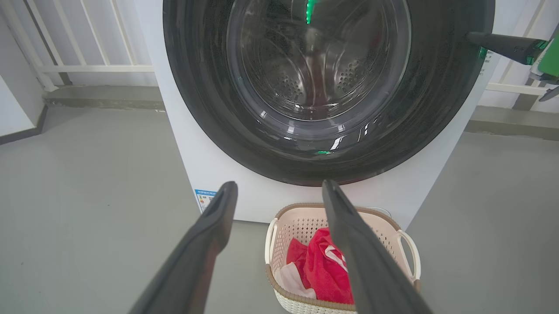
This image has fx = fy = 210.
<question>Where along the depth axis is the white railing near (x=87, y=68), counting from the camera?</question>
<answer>Estimated at 145.5 cm.</answer>
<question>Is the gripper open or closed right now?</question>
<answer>The gripper is open, with a gap between its two fingers.</answer>
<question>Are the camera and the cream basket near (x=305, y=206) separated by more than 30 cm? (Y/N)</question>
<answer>Y</answer>
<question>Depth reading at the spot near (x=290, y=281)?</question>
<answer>It's roughly 49.6 cm from the lens.</answer>
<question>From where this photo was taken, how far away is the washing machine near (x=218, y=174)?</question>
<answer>Around 55.5 cm.</answer>
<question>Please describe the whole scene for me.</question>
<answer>A white front-loading machine with a big dark round door stands on a smooth grey floor, with white railings behind it on both sides. In front of it sits a cream basket holding red fabric and something paler. Two dark gripper fingers reach in from the bottom of the view, and part of another dark and green object shows at the upper right.</answer>
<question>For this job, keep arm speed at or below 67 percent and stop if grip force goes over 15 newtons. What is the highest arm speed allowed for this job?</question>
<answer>67 percent</answer>
